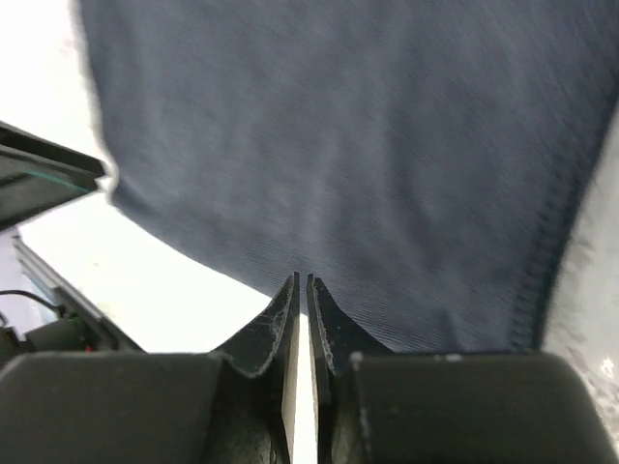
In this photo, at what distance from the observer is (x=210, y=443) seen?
3.7 cm

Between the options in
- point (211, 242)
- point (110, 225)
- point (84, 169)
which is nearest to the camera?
point (211, 242)

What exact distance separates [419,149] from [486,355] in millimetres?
118

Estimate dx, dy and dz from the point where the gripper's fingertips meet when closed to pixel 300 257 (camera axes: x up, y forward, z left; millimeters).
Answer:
(9, 36, 2)

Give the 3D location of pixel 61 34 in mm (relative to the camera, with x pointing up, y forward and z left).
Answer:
(167, 314, 207)

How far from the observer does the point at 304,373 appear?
226 mm

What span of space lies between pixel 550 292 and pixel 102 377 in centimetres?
13.7

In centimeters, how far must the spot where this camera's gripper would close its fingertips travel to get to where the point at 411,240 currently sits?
4.8

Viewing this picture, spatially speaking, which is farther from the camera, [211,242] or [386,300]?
[211,242]

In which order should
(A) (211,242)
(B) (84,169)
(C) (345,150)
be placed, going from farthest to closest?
(B) (84,169)
(A) (211,242)
(C) (345,150)

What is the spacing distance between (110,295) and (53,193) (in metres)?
0.225

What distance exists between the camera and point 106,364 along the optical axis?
34mm

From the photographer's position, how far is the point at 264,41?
0.174 meters

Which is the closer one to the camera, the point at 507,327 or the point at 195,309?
the point at 507,327

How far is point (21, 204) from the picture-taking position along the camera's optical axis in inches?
8.76

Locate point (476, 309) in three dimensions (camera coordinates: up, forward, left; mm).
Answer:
(-30, 145, -65)

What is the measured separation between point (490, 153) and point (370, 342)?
0.265ft

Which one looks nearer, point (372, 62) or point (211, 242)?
point (372, 62)

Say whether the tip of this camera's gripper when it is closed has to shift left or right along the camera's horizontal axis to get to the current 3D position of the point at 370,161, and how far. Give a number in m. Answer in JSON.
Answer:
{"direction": "right", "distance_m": 0.028}

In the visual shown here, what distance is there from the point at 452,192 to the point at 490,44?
0.161ft

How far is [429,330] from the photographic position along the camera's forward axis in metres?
0.157

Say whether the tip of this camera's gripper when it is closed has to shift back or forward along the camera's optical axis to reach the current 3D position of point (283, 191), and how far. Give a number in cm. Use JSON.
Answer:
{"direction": "forward", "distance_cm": 3.6}

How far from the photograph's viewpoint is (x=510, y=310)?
0.449 ft

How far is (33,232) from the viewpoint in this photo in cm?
57.7

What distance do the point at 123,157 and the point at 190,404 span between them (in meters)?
0.288

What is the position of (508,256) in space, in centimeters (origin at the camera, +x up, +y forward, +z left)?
(-0.8, 13.0, -7.0)

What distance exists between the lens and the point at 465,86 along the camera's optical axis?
0.411ft
